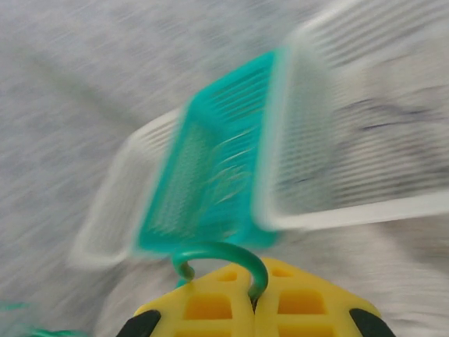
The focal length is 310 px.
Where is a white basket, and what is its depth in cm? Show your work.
Location: (104, 239)
Endpoints: (99, 268), (154, 119)
Apparent size = sqrt((154 - 99)^2 + (268 - 119)^2) = 159 px
Real size ≈ 35.6 cm
Depth = focal length * real size / apparent size = 310 * 35.6 / 159 = 69.4 cm
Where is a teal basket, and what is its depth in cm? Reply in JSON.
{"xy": [201, 200], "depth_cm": 60.5}
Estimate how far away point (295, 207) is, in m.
0.360
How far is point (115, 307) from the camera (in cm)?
64.8
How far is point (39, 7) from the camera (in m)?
0.598
